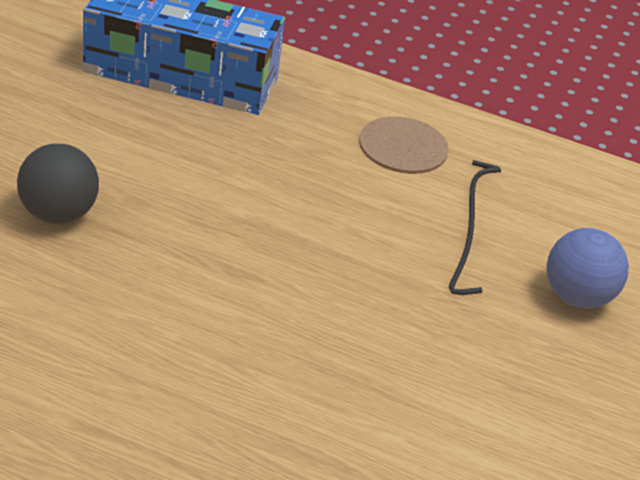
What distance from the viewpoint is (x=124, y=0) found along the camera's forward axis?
1180 mm

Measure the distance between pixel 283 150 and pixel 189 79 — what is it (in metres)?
0.118

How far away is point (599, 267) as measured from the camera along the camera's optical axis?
0.991m

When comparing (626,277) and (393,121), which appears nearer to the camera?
(626,277)

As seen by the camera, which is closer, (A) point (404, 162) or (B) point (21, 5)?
(A) point (404, 162)

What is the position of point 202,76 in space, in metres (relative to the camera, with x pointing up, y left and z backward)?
(0.155, 0.112, -1.175)

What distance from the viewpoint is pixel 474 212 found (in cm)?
110.9

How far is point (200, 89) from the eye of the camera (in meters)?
1.185

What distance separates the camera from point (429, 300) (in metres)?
1.020

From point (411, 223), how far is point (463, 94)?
1484 millimetres

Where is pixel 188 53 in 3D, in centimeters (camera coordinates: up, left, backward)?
(17.5, 12.4, -116.3)

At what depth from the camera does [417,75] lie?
2.567 meters

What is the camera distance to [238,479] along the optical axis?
33.73 inches

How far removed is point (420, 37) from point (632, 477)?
1884 mm

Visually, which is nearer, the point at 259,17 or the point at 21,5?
the point at 259,17

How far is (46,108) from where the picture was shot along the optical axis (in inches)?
45.45

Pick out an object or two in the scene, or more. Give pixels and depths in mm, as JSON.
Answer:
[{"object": "ball", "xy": [57, 183], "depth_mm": 989}]

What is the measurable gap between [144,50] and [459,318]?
1.333 ft
